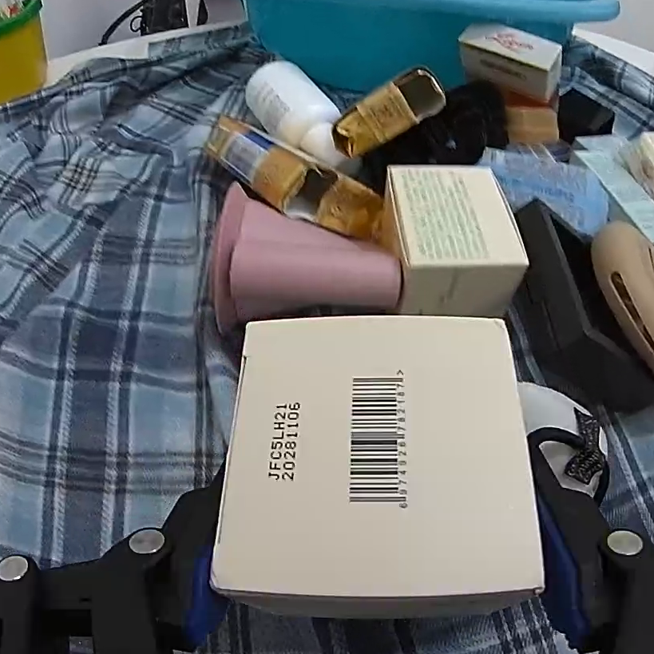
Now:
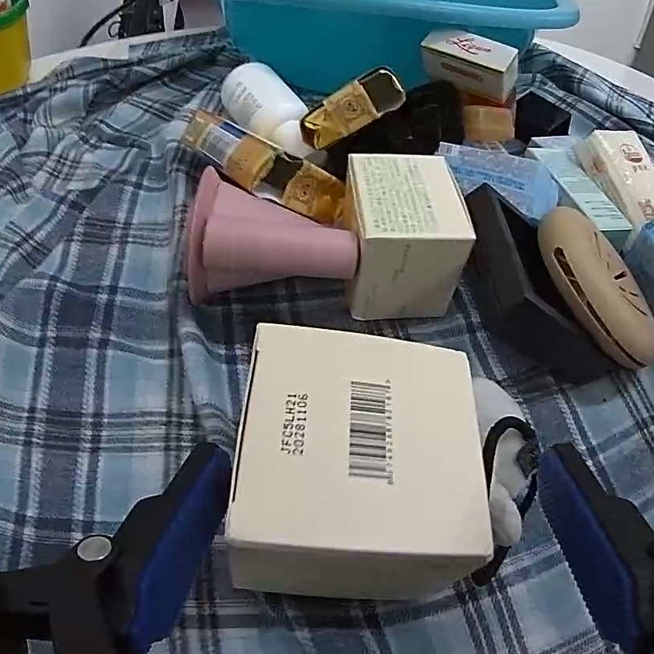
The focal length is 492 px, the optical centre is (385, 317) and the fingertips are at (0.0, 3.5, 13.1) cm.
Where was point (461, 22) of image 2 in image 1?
[500, 16]
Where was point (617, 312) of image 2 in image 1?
out of view
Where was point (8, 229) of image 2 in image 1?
[23, 248]
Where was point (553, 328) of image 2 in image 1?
[610, 360]
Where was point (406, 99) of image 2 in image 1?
[446, 102]
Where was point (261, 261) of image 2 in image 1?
[294, 288]
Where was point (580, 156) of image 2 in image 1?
[629, 160]
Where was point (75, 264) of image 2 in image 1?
[94, 287]
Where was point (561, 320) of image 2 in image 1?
[619, 352]
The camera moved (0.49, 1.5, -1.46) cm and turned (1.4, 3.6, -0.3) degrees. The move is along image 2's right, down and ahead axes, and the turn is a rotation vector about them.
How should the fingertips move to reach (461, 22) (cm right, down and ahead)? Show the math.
In image 1: (500, 16)
Lens distortion: too large to triangulate
Depth ≈ 25.4 cm
Right of the camera ≈ 4.6 cm
Down from the camera ≈ -17.7 cm
Offset = (right, down, depth) − fingertips = (4.6, -17.7, 25.4) − (0.0, 3.5, 13.1) = (4.6, -21.2, 12.3) cm
Would closing now pinch that exact spot? no
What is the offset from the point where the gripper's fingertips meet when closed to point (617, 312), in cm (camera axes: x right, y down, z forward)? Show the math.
In image 1: out of view, so can't triangulate
Depth ≈ 17.5 cm
Right of the camera ≈ 9.0 cm
Down from the camera ≈ -0.2 cm
Offset = (right, down, depth) − fingertips = (9.0, -0.2, 17.5) − (0.0, 3.5, 13.1) = (9.0, -3.7, 4.4) cm
Would closing now pinch that exact spot? no
